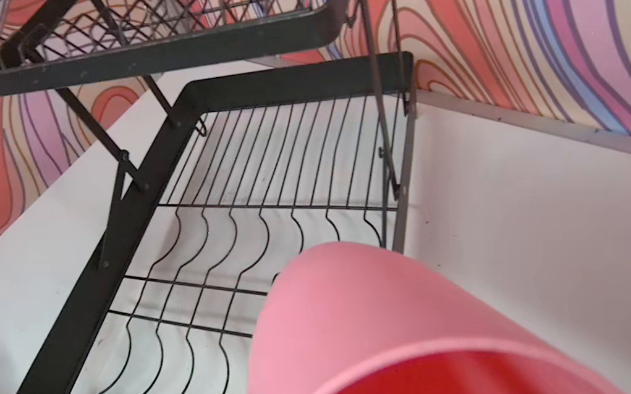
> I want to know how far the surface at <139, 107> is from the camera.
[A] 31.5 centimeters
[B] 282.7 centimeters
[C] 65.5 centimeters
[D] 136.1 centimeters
C
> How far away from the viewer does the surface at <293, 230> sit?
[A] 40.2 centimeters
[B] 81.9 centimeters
A
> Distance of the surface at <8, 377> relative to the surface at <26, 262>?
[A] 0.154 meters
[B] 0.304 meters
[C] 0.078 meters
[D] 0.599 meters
A
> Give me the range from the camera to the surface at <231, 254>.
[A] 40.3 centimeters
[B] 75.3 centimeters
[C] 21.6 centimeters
A
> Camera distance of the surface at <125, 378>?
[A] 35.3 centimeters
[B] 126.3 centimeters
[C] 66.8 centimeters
A
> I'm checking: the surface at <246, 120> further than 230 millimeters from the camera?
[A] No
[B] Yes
B
